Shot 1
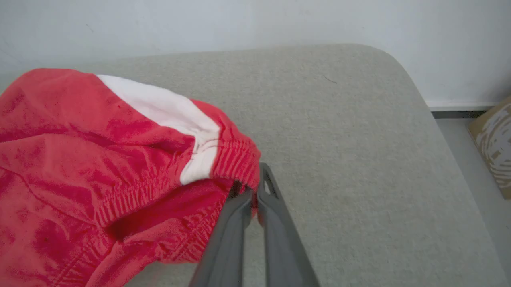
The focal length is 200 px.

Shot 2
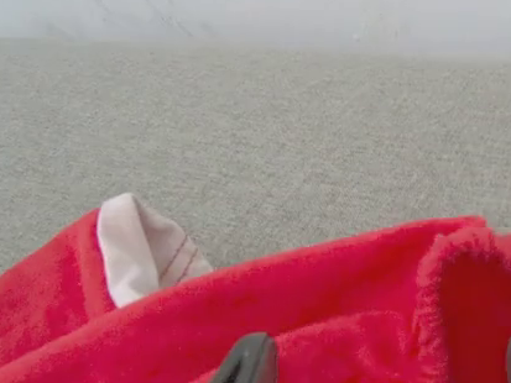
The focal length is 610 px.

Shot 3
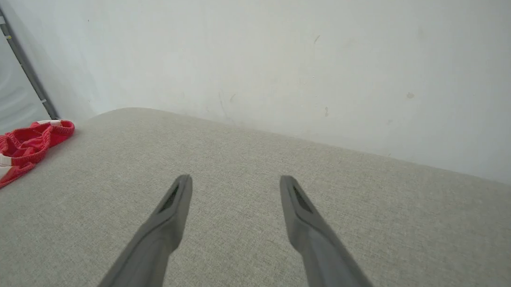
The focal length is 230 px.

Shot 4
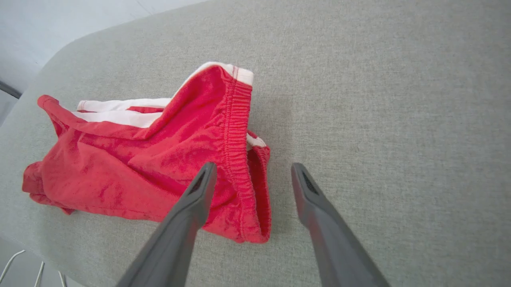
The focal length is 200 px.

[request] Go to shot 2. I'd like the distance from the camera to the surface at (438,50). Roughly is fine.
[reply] 0.43 m
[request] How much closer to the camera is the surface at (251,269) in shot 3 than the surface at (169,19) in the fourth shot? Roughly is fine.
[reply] 0.19 m
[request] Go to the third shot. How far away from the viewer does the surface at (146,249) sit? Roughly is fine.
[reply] 0.07 m
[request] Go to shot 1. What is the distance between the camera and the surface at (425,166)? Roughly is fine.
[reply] 0.22 m
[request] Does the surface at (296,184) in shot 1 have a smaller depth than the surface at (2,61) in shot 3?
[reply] yes
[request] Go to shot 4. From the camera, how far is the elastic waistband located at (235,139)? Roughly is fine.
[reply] 0.13 m
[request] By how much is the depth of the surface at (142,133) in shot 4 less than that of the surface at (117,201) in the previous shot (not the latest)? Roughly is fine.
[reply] 0.04 m
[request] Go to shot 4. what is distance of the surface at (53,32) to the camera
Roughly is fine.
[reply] 0.71 m
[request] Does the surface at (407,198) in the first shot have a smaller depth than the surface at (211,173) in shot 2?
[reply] yes
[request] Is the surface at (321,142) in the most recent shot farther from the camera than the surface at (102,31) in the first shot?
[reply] no
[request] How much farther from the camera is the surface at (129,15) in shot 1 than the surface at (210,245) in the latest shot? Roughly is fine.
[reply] 0.21 m
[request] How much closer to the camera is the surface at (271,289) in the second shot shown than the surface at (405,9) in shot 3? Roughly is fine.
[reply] 0.18 m
